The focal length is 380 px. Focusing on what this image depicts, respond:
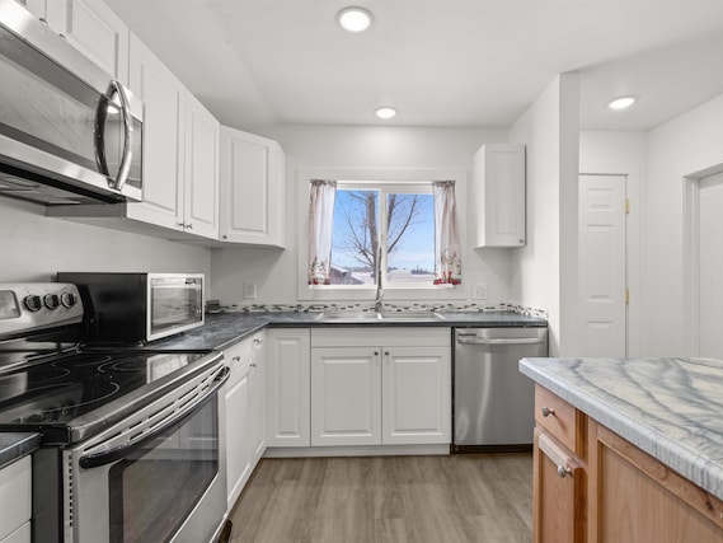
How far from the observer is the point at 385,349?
7.95 feet

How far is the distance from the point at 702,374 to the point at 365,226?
7.90 feet

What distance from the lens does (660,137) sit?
9.88 feet

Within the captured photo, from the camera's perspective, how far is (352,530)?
174cm

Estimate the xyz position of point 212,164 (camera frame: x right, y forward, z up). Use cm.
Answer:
(-91, 235, 66)

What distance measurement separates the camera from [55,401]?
94cm

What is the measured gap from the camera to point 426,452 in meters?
2.46

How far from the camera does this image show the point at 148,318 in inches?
61.4

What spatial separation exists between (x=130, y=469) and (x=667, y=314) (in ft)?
12.0

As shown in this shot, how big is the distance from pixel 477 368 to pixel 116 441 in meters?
2.02

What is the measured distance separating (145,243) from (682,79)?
346 centimetres

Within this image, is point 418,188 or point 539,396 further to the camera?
point 418,188

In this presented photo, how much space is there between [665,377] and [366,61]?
2047 millimetres

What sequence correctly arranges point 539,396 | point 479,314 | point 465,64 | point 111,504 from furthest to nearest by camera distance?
point 479,314, point 465,64, point 539,396, point 111,504

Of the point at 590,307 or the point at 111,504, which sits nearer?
the point at 111,504

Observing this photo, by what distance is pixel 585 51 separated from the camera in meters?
2.03

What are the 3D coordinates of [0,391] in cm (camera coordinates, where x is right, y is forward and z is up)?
(-95, 103, -31)

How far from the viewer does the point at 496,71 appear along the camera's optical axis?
88.4 inches

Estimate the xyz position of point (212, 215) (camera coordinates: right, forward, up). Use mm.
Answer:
(-907, 2338, 343)

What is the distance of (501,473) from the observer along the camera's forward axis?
2205 mm

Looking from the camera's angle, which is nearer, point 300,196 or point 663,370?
point 663,370

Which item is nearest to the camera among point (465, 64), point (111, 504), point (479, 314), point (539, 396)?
point (111, 504)

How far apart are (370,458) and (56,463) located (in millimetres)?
1968
